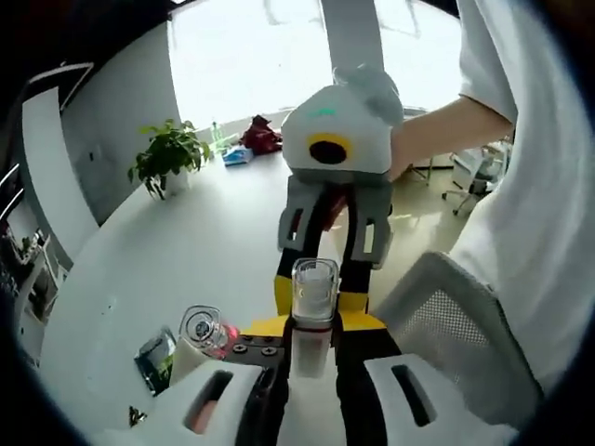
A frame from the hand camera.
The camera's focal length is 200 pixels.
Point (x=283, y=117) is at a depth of one hundred ninety-four centimetres.
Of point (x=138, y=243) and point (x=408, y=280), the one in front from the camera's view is point (x=408, y=280).
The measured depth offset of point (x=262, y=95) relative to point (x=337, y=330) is one hundred seventy-one centimetres.
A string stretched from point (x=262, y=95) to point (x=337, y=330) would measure two hundred thirty centimetres.
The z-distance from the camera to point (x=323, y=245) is forty-one centimetres.
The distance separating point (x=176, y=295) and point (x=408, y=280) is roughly forty-three centimetres.
